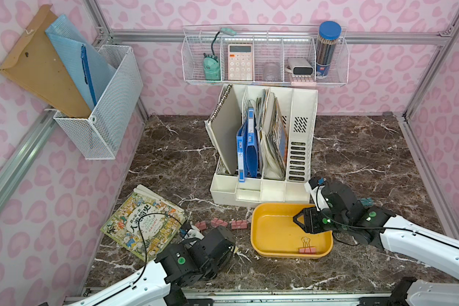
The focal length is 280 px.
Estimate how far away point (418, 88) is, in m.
1.146
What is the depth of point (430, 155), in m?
1.125
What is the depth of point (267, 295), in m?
0.800
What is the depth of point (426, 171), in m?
1.063
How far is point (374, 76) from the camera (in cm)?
111.9
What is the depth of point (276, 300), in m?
0.783
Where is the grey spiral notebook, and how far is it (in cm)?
(222, 122), 83.0 cm
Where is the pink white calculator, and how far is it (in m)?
(240, 61), 0.968 m
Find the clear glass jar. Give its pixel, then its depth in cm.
(271, 71), 97.2 cm
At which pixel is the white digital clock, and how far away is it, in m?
(299, 68), 0.886 m
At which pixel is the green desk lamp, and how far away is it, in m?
(211, 66), 0.924 m
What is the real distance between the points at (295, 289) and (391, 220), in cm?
38.2
